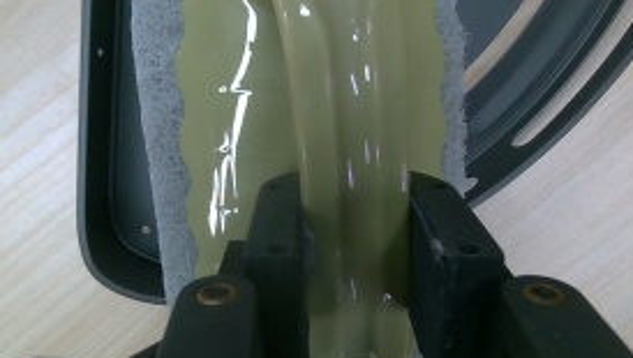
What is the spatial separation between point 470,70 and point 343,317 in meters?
0.159

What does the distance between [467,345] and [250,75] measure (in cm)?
6.6

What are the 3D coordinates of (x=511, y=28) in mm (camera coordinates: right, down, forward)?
(85, -66, 220)

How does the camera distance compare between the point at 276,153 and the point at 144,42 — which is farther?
the point at 144,42

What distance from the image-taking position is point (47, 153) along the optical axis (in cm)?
20.8

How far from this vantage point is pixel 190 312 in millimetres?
66

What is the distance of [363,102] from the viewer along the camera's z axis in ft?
0.301

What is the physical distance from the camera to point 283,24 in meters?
0.089

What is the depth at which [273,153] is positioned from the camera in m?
0.109

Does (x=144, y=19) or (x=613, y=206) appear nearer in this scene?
(x=144, y=19)

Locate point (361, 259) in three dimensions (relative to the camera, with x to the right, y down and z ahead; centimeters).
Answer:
(0.8, 1.5, 9.5)

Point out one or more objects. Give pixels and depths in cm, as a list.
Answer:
- olive-green scrubbing brush [313,102]: 9.0 cm
- dark grey corner shelf [105,169]: 19.9 cm

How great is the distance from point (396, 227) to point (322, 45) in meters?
0.036

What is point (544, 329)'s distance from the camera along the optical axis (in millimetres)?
64

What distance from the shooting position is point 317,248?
9.4 centimetres

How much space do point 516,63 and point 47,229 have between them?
0.218m

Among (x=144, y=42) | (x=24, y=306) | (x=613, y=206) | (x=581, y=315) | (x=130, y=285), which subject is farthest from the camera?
(x=613, y=206)

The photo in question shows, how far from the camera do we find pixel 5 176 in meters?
0.208
